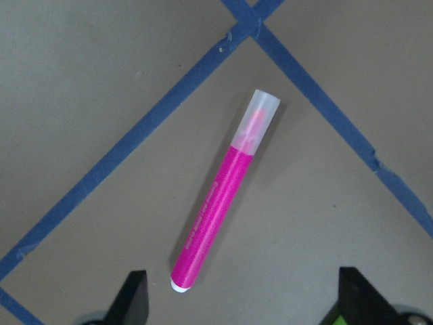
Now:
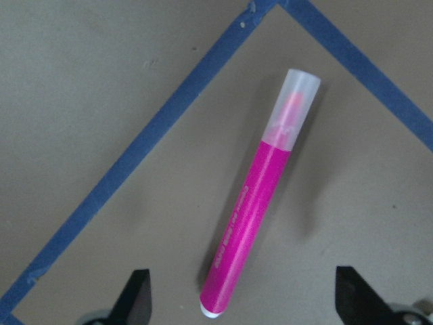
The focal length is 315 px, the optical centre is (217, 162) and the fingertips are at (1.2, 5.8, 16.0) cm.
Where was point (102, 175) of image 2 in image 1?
[93, 165]
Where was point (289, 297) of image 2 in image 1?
[246, 278]
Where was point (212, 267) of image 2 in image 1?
[183, 249]
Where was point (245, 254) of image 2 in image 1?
[211, 238]
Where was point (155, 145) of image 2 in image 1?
[141, 142]
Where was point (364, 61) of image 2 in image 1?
[316, 88]
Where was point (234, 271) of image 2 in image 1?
[201, 252]
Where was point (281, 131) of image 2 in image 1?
[246, 138]
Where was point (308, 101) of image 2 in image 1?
[270, 117]
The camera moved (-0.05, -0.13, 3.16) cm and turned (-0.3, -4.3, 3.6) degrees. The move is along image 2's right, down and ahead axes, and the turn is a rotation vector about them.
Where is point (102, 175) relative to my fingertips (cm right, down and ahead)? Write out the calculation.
In image 1: (93, 165)
Lens distortion: small
With the camera's turn undone = (93, 165) rotated by (0.3, 4.3, -3.6) degrees = (120, 170)
Shift in x = 120 - 102 = 18 px
Pixels from centre = 120 - 217 = -97 px
Depth = (focal length * move right - pixels from centre * move ahead) / shift = (315 * (-0.05) - (-97) * 3.16) / 18 = (-15.75 - (-306.52)) / 18 = 290.77 / 18 = 16.2 cm
Right of the camera = (x - centre x) * depth / focal length = (102 - 217) * 16.2 / 315 = -5.9 cm
Down from the camera = (y - centre y) * depth / focal length = (175 - 162) * 16.2 / 315 = 0.7 cm
Offset = (right, down, depth) - fingertips = (-5.9, 0.7, 16.2) - (1.2, 5.8, 16.0) = (-7.1, -5.1, 0.2) cm
Would closing now pinch that exact spot? no
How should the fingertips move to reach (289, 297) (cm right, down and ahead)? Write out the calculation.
In image 1: (246, 278)
Lens distortion: small
With the camera's turn undone = (246, 278) rotated by (0.3, 4.3, -3.6) degrees = (277, 275)
Shift in y = 275 - 297 = -22 px
Pixels from centre = 275 - 162 = 113 px
Depth = (focal length * move down - pixels from centre * move ahead) / shift = (315 * (-0.13) - 113 * 3.16) / (-22) = (-40.95 - 357.08) / (-22) = -398.03 / (-22) = 18.1 cm
Right of the camera = (x - centre x) * depth / focal length = (289 - 217) * 18.1 / 315 = 4.1 cm
Down from the camera = (y - centre y) * depth / focal length = (297 - 162) * 18.1 / 315 = 7.8 cm
Offset = (right, down, depth) - fingertips = (4.1, 7.8, 18.1) - (1.2, 5.8, 16.0) = (2.9, 2.0, 2.1) cm
Would closing now pinch that exact spot? no
